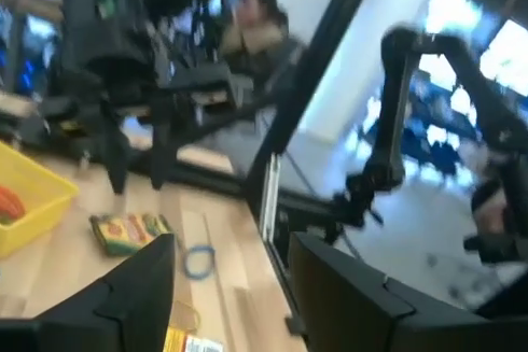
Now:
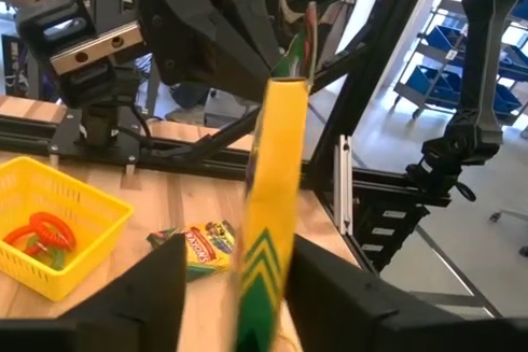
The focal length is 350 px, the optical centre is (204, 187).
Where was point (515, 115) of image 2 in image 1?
[459, 174]
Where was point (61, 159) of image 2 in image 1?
[24, 147]
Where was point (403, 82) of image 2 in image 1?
[365, 131]
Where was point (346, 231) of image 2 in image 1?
[267, 238]
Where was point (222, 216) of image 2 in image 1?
[159, 211]
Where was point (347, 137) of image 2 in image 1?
[277, 156]
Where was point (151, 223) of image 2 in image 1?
[95, 208]
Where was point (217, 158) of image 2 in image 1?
[164, 164]
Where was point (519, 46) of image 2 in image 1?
[465, 114]
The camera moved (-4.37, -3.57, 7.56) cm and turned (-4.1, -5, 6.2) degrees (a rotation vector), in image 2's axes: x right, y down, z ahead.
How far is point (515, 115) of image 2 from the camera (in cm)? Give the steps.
Match in image 1: (459, 174)
Lens distortion: small
Corrected for the turn = (459, 174) rotated by (4.1, 5, -6.2) degrees = (507, 115)
Parallax in x = 507 - 515 = -8 px, too small to triangulate
Depth ~ 407.4 cm
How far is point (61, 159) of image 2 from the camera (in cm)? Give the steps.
Match in image 1: (24, 147)
Lens distortion: small
Corrected for the turn = (24, 147) rotated by (4.1, 5, -6.2) degrees = (55, 141)
Parallax in y = 141 - 159 = -18 px
Pixels from centre = 141 - 187 = -46 px
Depth = (focal length * move down - pixels from centre * move ahead) / parallax = (350 * (-3.57) - (-46) * 7.56) / (-18) = (-1249.5 - (-347.76)) / (-18) = -901.74 / (-18) = 50.1 cm
